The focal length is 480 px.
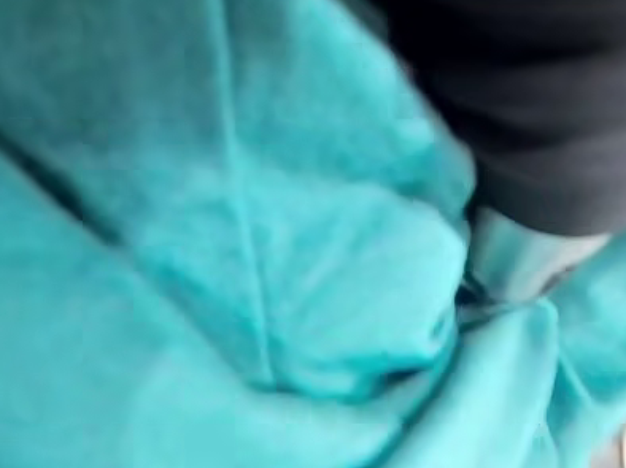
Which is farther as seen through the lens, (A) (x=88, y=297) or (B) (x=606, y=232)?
(B) (x=606, y=232)

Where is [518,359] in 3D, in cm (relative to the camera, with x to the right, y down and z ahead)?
(3.9, 2.3, 9.2)

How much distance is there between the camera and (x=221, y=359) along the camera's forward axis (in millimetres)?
65

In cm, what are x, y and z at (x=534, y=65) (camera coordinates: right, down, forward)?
(2.9, -2.2, 6.2)

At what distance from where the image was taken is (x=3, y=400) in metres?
0.05

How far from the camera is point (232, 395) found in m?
0.06

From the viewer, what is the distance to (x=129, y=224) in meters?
0.06

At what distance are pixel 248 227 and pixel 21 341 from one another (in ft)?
0.10

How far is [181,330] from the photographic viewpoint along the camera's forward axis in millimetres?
62

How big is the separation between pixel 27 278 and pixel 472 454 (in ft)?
0.23

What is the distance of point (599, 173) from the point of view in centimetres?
7.3

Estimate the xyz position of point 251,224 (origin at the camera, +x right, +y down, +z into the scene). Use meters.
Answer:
(-0.008, -0.001, 0.064)

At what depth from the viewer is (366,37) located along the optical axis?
0.205 feet

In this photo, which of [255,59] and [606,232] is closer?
[255,59]

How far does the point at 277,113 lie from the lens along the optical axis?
6.2 centimetres

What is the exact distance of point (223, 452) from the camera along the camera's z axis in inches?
2.49

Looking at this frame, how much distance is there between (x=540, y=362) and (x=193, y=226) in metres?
0.07

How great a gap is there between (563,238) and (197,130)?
0.07m

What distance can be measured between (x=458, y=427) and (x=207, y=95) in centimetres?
6.5

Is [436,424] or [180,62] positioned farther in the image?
[436,424]
